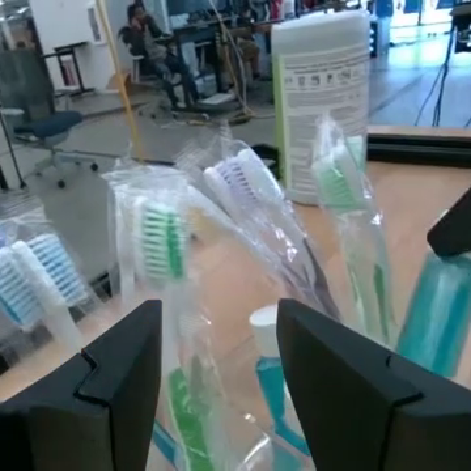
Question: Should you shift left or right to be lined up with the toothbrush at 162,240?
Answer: left

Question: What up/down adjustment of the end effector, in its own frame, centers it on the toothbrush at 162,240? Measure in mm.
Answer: up 15 mm

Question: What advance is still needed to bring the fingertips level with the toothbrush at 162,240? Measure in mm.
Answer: about 15 mm

